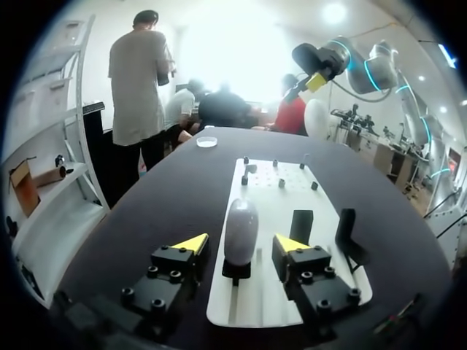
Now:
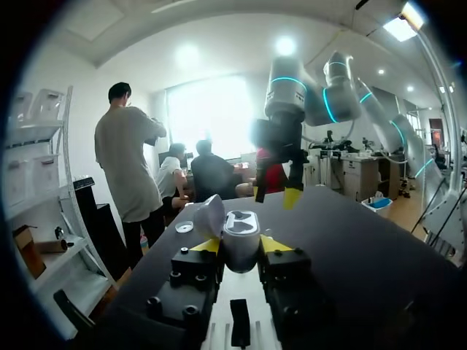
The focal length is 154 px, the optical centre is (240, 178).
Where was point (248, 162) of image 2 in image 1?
[268, 109]
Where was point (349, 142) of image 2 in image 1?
[372, 123]
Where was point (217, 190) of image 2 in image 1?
[231, 125]
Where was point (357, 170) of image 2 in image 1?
[372, 151]
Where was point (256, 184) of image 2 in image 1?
moved
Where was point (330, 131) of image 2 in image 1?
[356, 105]
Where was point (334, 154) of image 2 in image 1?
[354, 128]
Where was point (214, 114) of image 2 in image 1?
[242, 55]
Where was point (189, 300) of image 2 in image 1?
on the gripper
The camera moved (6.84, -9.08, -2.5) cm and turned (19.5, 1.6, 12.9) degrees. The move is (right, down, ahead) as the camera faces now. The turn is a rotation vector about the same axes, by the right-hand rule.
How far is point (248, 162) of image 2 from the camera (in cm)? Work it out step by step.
Match in image 1: (268, 109)
Lens distortion: too large to triangulate
Depth ≈ 232.9 cm
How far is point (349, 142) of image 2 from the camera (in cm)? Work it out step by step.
Match in image 1: (372, 123)
Lens distortion: too large to triangulate
Depth ≈ 165.5 cm
